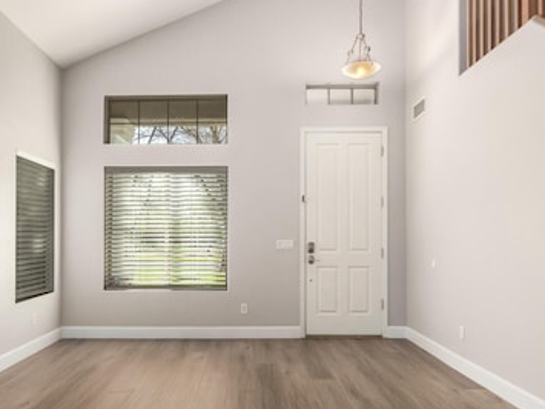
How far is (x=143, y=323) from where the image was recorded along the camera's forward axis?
215 inches

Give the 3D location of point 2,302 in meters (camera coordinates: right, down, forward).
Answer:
(-2.51, 0.90, 4.06)

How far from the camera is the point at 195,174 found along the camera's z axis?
572 centimetres

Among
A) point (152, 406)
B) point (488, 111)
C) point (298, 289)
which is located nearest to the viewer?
point (152, 406)

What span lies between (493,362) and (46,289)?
4.55 m

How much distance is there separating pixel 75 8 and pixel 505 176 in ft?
13.8

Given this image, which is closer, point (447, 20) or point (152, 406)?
point (152, 406)

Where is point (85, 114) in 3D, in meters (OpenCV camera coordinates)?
(-2.32, -1.10, 5.64)

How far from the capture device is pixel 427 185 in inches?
203

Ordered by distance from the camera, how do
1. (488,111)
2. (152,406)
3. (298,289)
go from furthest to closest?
(298,289) → (488,111) → (152,406)

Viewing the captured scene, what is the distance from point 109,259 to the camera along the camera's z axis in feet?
18.3

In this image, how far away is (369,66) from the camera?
4851mm

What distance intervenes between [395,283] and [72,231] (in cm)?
399

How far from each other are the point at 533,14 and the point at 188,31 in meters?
3.79

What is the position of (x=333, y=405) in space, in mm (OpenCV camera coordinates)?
(434, 1441, 3275)

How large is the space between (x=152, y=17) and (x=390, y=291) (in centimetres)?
430

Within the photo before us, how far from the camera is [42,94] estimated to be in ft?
16.6

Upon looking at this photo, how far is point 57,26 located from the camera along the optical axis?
4.77m

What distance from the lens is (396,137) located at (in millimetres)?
5887

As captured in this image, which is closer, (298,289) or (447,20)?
(447,20)

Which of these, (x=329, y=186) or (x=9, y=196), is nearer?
(x=9, y=196)

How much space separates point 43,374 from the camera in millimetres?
3895

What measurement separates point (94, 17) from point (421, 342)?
4.97 m
